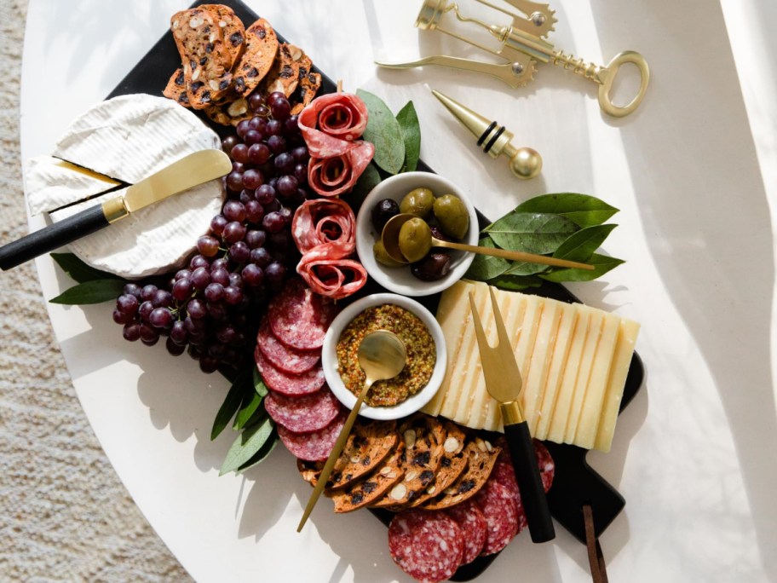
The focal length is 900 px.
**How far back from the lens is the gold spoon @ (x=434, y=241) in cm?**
58.6 cm

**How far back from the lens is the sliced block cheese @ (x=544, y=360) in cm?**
61.1 cm

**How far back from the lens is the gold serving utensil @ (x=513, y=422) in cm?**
59.0 cm

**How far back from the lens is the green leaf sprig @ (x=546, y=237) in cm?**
62.0 cm

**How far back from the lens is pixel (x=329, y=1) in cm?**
66.0 cm

